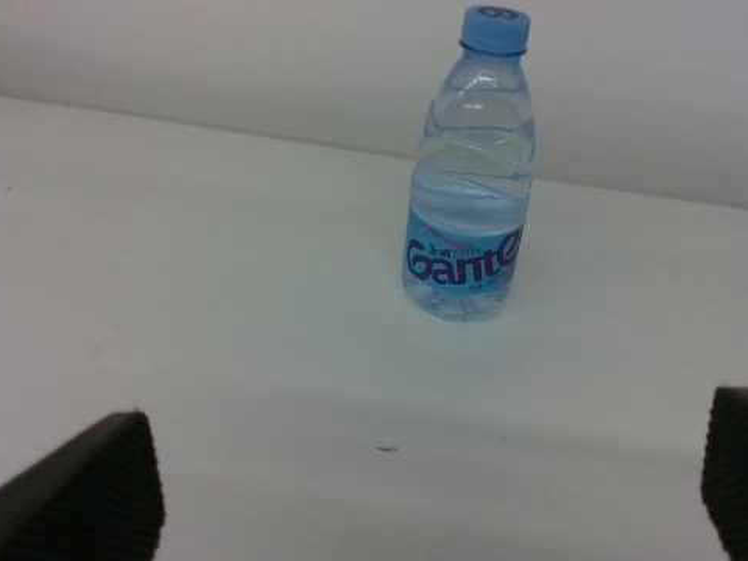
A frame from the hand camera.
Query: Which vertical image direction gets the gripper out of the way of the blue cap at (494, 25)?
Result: down
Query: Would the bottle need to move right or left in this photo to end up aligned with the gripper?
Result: left
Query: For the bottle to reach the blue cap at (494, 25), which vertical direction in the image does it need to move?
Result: up
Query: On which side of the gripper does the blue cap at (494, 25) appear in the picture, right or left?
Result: right
